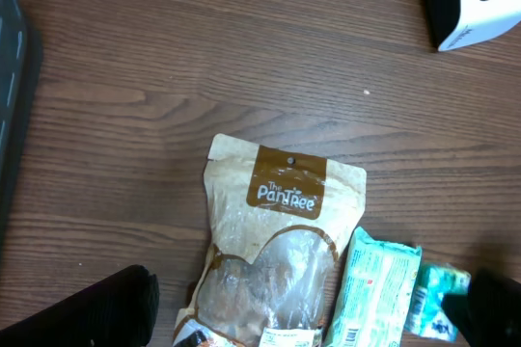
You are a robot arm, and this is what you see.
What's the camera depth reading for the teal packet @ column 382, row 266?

30.4 cm

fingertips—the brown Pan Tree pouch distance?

19.4 cm

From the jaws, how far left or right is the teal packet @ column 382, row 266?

right 7.6 cm

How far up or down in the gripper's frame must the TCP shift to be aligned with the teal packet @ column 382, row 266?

down 14.2 cm

